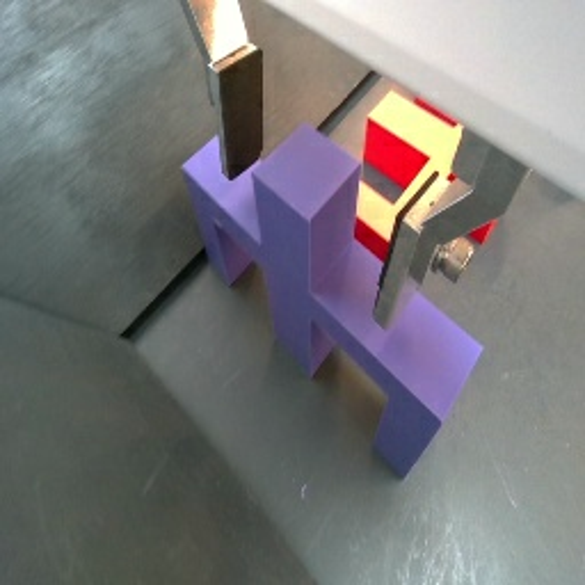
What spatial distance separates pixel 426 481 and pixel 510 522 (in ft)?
0.13

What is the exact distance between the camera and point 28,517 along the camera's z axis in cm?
11.8

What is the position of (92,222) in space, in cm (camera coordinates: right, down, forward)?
(-11.5, -3.2, 21.2)

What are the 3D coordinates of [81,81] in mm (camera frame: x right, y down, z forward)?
(-120, -95, 208)

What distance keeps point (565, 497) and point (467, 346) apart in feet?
0.32

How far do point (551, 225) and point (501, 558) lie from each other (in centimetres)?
17.2

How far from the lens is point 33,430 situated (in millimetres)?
141

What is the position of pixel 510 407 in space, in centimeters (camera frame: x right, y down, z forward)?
(12.3, 4.6, 19.4)

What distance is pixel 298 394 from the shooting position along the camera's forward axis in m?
0.20

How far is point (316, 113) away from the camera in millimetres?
287

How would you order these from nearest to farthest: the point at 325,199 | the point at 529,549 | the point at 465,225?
the point at 465,225 < the point at 325,199 < the point at 529,549

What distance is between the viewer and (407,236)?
0.355ft

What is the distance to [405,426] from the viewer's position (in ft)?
0.49

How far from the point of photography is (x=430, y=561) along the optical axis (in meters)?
0.17

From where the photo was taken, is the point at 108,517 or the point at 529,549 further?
the point at 529,549

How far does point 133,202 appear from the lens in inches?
8.76

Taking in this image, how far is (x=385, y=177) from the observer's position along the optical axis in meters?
0.27

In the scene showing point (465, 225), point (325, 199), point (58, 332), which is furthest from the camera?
point (58, 332)

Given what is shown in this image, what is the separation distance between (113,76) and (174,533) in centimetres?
19.7

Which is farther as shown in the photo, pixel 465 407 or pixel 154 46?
pixel 154 46

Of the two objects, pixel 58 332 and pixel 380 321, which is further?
pixel 58 332

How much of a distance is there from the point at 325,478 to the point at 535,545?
100 millimetres

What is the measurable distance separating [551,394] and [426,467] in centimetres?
7.9
